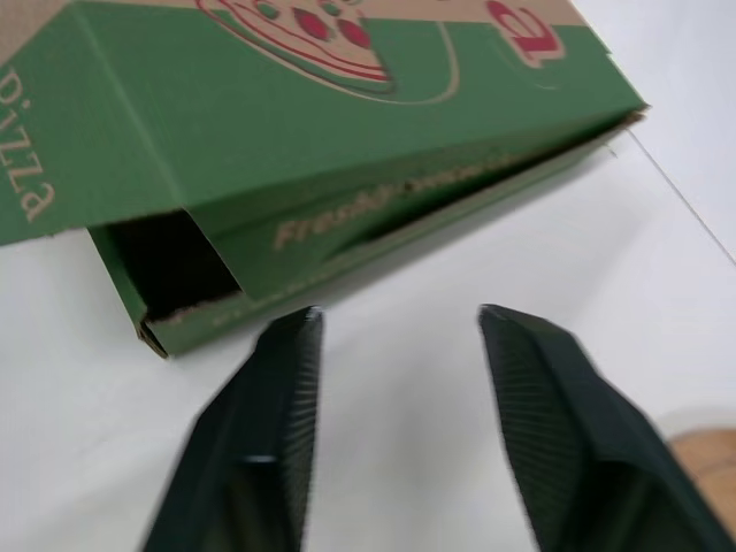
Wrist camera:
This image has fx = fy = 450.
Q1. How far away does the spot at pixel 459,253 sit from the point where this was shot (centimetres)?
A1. ~20.7 cm

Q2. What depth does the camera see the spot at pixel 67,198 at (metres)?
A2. ~0.082 m

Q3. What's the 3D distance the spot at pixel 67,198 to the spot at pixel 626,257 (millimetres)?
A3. ~241 mm

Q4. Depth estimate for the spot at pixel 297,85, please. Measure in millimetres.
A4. ~104 mm

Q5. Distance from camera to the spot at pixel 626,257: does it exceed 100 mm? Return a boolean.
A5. true

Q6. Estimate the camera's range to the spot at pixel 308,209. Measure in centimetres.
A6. ~10.7 cm

